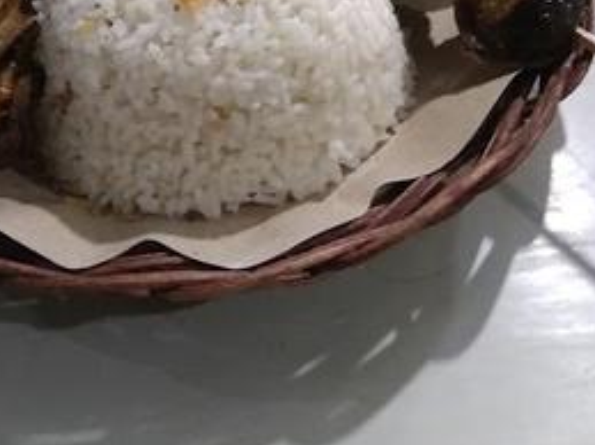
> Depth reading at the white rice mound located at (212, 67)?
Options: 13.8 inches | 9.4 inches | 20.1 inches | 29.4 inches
20.1 inches
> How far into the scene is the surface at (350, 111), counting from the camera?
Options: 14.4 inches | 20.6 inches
20.6 inches
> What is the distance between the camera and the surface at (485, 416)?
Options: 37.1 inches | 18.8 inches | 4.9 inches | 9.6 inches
18.8 inches
